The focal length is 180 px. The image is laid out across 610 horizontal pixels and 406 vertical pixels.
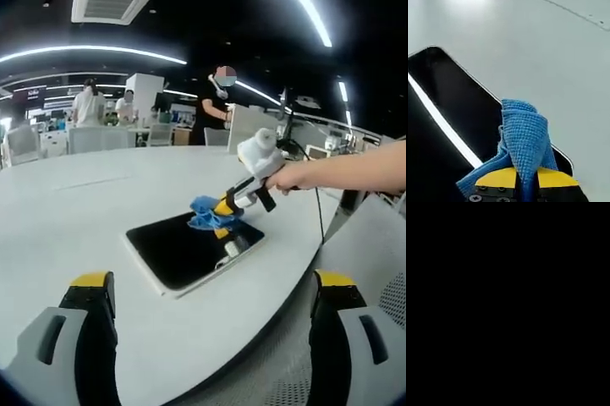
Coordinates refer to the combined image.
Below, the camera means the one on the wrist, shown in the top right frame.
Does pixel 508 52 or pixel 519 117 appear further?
pixel 508 52

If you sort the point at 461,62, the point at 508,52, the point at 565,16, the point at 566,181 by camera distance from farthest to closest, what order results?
the point at 565,16, the point at 508,52, the point at 461,62, the point at 566,181

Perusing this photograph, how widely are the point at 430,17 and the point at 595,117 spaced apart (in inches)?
12.40

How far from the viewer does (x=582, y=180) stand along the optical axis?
0.423ft

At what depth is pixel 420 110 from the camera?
0.505 ft

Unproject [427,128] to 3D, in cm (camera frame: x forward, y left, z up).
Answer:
(14.4, 7.2, -2.5)

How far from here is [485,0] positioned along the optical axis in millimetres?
345

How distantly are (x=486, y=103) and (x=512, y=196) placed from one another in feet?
0.344

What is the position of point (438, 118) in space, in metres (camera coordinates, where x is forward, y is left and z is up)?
(0.152, 0.064, -0.016)

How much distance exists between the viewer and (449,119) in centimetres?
15.2

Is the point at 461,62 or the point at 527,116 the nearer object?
the point at 527,116

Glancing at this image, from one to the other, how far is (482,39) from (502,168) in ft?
0.614

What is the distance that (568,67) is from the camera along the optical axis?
0.718 ft

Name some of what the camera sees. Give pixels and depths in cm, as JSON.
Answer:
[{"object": "bunched blue microfibre cloth", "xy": [523, 137], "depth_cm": 10.3}]

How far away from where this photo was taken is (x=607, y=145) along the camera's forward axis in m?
0.151

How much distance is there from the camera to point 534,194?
0.086 meters

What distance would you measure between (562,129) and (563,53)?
0.129 meters

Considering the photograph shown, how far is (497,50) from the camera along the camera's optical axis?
0.227m
